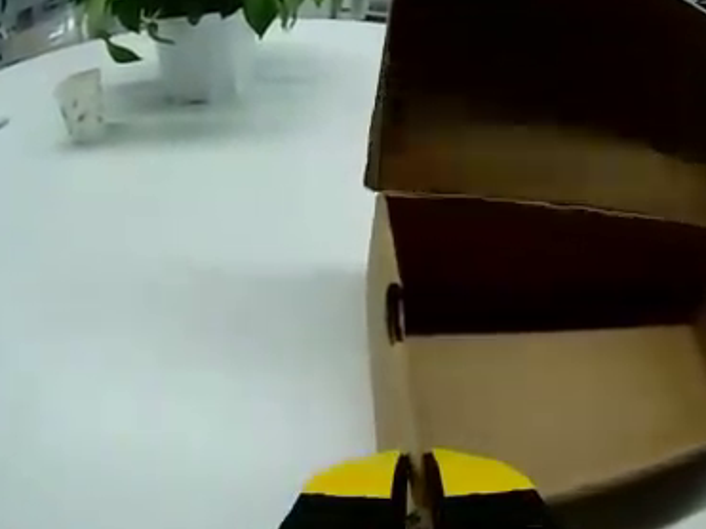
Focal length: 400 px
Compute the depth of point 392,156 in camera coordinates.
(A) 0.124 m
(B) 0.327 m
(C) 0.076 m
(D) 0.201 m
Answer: (D) 0.201 m
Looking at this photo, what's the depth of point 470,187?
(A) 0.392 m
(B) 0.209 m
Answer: (B) 0.209 m
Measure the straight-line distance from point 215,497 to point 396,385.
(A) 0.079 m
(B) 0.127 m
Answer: (B) 0.127 m
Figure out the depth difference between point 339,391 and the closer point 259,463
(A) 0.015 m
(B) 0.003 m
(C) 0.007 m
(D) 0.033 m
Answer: (D) 0.033 m
